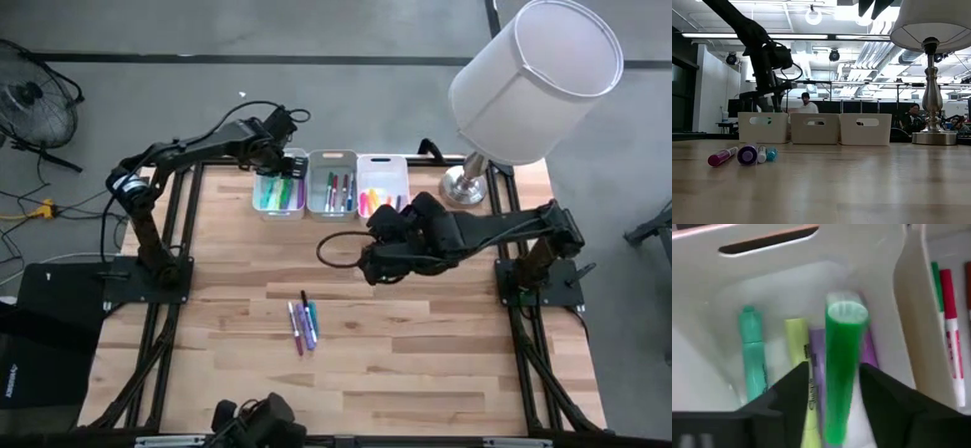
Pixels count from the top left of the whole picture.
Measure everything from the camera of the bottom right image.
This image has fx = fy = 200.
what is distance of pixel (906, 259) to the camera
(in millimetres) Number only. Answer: 118
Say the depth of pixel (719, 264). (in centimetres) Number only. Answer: 12.0
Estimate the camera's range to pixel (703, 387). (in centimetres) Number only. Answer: 12.6
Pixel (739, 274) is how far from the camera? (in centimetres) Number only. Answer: 14.8
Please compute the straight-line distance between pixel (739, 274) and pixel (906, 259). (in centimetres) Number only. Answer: 11.3
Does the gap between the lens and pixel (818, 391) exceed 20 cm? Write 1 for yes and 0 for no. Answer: 0
